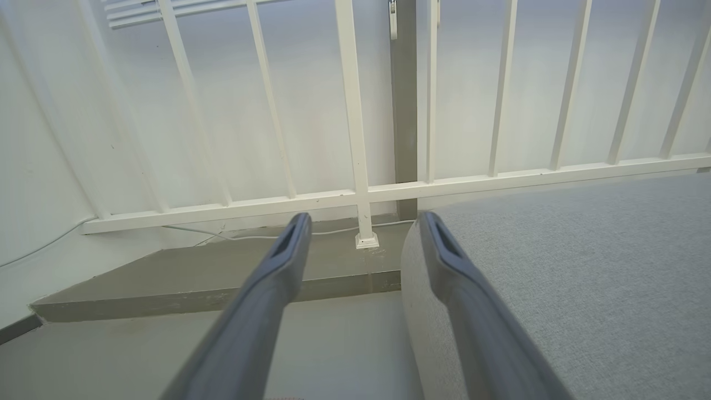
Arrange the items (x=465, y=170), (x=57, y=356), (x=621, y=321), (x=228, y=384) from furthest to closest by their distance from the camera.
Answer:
(x=465, y=170) → (x=57, y=356) → (x=621, y=321) → (x=228, y=384)

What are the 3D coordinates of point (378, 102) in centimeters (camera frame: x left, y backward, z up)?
(-8.7, -93.8, 33.3)

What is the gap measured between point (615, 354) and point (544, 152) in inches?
39.41

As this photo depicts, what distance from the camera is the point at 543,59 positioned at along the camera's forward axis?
892 millimetres

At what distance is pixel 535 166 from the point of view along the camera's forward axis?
1.048m

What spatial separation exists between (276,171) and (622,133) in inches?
42.44

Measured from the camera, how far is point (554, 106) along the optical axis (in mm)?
955

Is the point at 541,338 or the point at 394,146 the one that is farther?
the point at 394,146

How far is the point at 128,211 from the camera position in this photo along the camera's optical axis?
34.47 inches

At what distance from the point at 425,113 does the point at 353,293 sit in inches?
24.60

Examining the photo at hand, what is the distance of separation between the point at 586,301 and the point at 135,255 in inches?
46.76

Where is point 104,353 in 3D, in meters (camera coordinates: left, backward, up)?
(0.646, -0.679, -0.401)

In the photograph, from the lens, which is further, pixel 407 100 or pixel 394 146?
pixel 394 146

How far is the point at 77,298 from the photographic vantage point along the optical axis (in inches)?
30.22

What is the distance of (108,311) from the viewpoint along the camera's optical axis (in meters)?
0.769

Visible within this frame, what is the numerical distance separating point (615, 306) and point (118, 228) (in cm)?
110.2

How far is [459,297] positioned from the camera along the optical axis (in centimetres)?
7.4

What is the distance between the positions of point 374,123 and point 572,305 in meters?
0.809

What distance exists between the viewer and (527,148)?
1019 mm

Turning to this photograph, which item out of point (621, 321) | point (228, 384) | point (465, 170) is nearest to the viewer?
point (228, 384)

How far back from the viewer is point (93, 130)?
0.767 m

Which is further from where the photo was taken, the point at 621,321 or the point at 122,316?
the point at 122,316

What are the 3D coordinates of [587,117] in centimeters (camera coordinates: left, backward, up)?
(-84.9, -96.1, 29.8)
